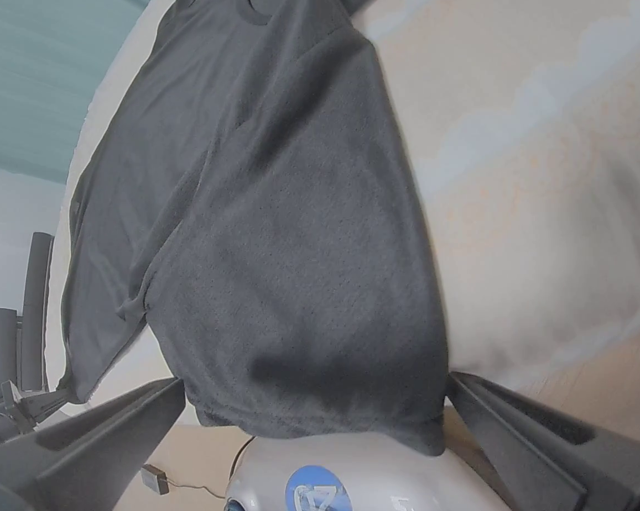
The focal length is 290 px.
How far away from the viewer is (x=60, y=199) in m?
1.843

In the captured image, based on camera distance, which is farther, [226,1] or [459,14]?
[226,1]

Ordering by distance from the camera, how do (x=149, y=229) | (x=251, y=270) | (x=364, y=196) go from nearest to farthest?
(x=364, y=196)
(x=251, y=270)
(x=149, y=229)

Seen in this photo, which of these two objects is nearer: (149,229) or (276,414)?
(276,414)

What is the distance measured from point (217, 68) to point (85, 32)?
1.802 m

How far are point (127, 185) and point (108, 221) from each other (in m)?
0.067

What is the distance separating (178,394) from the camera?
0.089 m

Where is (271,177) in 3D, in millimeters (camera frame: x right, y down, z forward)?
(-20, -33, 119)

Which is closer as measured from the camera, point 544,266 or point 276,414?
point 544,266

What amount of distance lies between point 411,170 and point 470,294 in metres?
0.044

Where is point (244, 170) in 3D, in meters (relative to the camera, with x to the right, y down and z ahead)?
(-0.035, -0.039, 0.127)

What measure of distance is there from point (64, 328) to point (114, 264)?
0.913ft

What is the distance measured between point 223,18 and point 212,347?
273 mm

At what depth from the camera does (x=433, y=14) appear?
9.0cm

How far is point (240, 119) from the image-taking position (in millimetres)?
132

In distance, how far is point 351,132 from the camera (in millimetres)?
101

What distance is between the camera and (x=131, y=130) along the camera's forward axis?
11.96 inches

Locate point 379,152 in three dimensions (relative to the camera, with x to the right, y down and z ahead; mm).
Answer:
(21, -35, 95)

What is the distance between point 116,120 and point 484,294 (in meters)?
0.548

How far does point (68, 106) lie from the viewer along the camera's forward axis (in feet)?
4.439

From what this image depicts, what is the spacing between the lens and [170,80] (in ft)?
0.823

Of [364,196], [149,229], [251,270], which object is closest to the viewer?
[364,196]

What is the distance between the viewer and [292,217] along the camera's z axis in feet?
0.361
